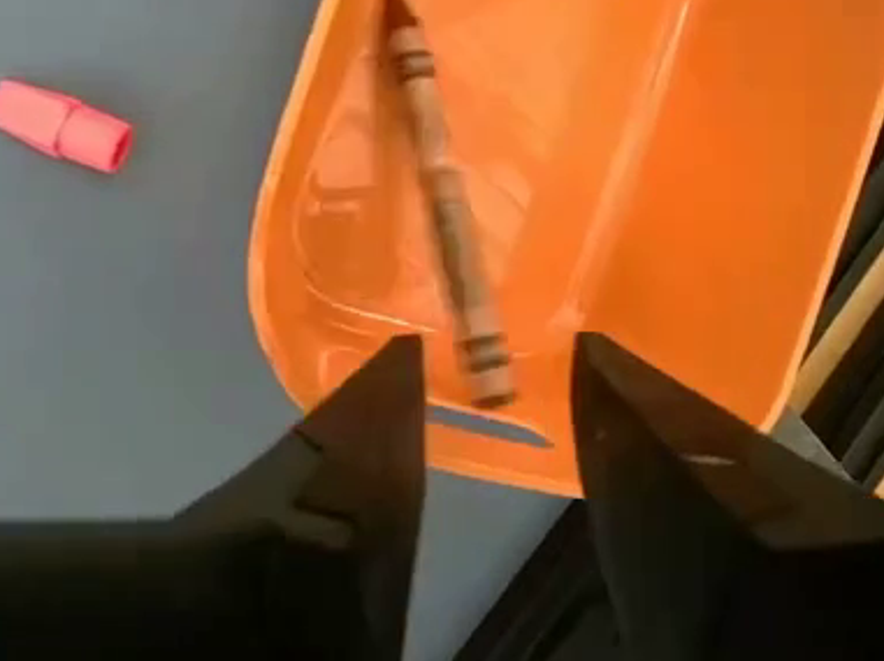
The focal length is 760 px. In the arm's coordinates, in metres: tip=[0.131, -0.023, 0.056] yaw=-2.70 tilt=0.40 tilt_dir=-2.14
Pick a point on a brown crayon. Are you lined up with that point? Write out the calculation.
Brown crayon: at (439, 189)
Spot straight below the gripper: (383, 285)
Error right in the picture ≈ 0.010 m
Error up in the picture ≈ 0.022 m
Picture right, in the arm's axes = (cos(yaw), sin(yaw)) = (cos(-2.70), sin(-2.70)) = (-0.904, -0.427)
Picture up, in the arm's axes = (-sin(yaw), cos(yaw)) = (0.427, -0.904)
Move = error right · picture right + error up · picture up = 0.010 · (-0.904, -0.427) + 0.022 · (0.427, -0.904) = (0.000, -0.024) m
Target = tip + move = (0.131, -0.023) + (0.000, -0.024) = (0.131, -0.047) m
Length of the move = √(0.000² + (-0.024)²) = 0.024 m
Lined up (within 0.02 m)? 0.024 ≥ 0.02, so no
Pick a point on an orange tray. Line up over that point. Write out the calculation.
Orange tray: at (783, 89)
Spot straight below the gripper: (383, 285)
Error right in the picture ≈ 0.081 m
Error up in the picture ≈ 0.043 m
Picture right, in the arm's axes = (cos(yaw), sin(yaw)) = (cos(-2.70), sin(-2.70)) = (-0.904, -0.427)
Picture up, in the arm's axes = (-sin(yaw), cos(yaw)) = (0.427, -0.904)
Move = error right · picture right + error up · picture up = 0.081 · (-0.904, -0.427) + 0.043 · (0.427, -0.904) = (-0.055, -0.073) m
Target = tip + move = (0.131, -0.023) + (-0.055, -0.073) = (0.076, -0.096) m
Length of the move = √((-0.055)² + (-0.073)²) = 0.091 m
Lined up before the move (within 0.02 m)? 0.091 ≥ 0.02, so no
